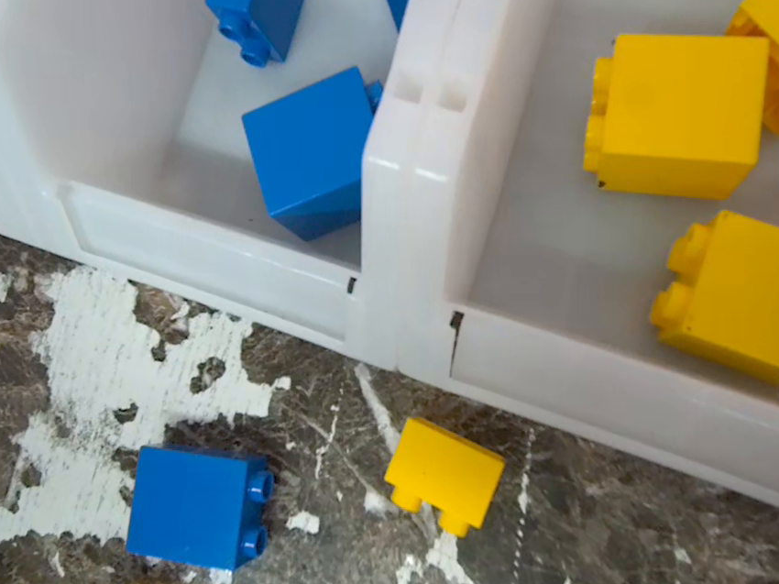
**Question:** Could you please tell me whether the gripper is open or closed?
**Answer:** I can't tell, because no gripper is visible in this photo.

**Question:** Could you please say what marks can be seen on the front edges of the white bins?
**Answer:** Small dark slits or marks

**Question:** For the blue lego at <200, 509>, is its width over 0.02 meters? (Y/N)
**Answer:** Y.

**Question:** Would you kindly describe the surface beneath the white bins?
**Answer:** It is a dark brown, mottled, stone-like surface with worn whitish patches.

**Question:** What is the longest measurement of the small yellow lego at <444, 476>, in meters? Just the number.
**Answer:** 0.031

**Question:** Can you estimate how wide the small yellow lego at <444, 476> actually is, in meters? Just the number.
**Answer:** 0.021

